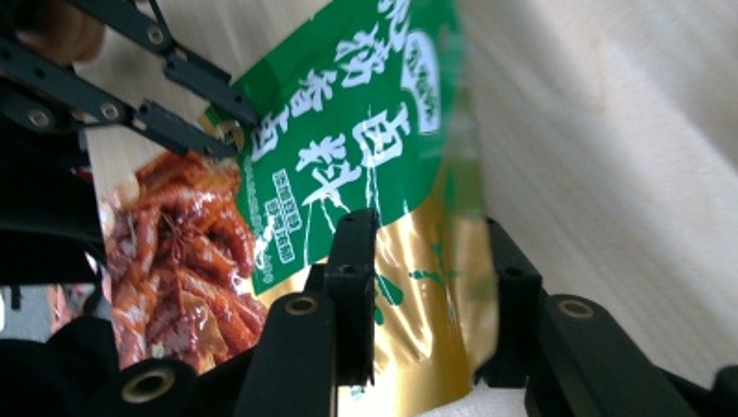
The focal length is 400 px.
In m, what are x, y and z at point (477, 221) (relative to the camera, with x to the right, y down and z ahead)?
(0.025, 0.003, 0.093)

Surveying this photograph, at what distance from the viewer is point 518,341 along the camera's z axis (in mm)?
76

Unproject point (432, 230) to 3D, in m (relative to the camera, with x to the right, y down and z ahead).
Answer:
(0.021, 0.007, 0.129)

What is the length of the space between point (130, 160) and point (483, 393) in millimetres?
229

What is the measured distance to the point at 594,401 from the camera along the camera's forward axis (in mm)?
49

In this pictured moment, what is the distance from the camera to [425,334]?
4.96 inches

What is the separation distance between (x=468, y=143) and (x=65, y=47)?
6.97 inches

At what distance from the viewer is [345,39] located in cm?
16.3

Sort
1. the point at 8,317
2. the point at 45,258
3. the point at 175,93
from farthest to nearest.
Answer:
the point at 8,317, the point at 45,258, the point at 175,93

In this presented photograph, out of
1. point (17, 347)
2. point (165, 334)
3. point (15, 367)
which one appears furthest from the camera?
point (17, 347)

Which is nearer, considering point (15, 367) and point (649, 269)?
point (649, 269)

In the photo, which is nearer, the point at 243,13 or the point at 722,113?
the point at 722,113

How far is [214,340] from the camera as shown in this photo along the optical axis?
6.36 inches

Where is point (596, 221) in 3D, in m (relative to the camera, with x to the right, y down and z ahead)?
(0.065, 0.004, 0.114)

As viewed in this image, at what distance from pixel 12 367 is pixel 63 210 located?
13.9cm

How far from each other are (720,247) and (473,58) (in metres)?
0.092

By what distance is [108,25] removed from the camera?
15.4 cm

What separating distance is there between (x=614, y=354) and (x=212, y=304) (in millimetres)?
148

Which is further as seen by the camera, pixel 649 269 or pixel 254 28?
pixel 254 28

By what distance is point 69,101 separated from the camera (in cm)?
14.8

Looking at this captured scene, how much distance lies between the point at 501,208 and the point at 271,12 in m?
0.154

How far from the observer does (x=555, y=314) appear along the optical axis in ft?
0.217

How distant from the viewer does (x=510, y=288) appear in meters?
0.073
